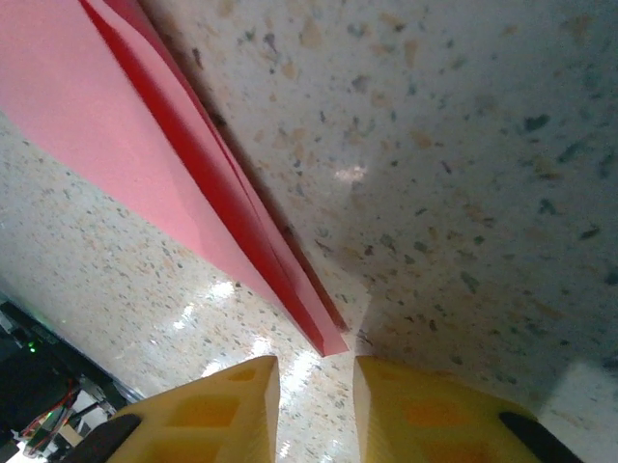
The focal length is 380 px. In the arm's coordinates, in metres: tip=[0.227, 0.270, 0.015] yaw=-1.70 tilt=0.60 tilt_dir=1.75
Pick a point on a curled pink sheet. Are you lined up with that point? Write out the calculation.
Curled pink sheet: at (95, 91)
Where the gripper would land if it went straight down: (330, 356)
Gap right in the image ≈ -0.067 m
Gap up in the image ≈ 0.058 m
Image right, in the arm's axes = (cos(yaw), sin(yaw)) = (cos(-1.70), sin(-1.70)) = (-0.129, -0.992)
Image up, in the arm's axes = (-sin(yaw), cos(yaw)) = (0.992, -0.129)
Move = gap right × image right + gap up × image up = -0.067 × (-0.129, -0.992) + 0.058 × (0.992, -0.129) = (0.066, 0.059) m
Target = tip + move = (0.227, 0.270) + (0.066, 0.059) = (0.293, 0.329) m
Distance to move = √(0.066² + 0.059²) = 0.089 m
Lined up (within 0.02 m)? 0.089 ≥ 0.02, so no
